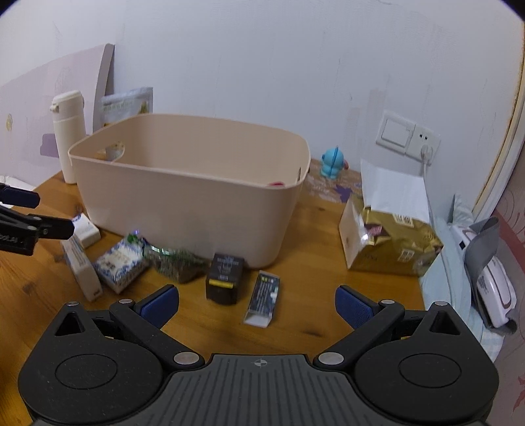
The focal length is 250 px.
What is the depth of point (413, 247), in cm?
27.3
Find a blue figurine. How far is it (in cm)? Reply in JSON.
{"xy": [333, 162], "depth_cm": 49.0}
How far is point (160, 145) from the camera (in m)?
0.396
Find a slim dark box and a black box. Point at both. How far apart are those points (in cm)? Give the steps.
Slim dark box: pixel (262, 295), depth ≈ 23.4 cm
Black box: pixel (225, 274), depth ≈ 23.7 cm
Gap across the image ≈ 4.2 cm
Depth gap = 23.7 − 23.4 = 0.3 cm
Distance = √(gap across the image² + depth gap²) = √(4.2² + 0.3²) = 4.2 cm
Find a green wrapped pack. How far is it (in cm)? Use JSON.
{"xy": [177, 259], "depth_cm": 22.9}
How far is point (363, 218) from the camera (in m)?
0.296
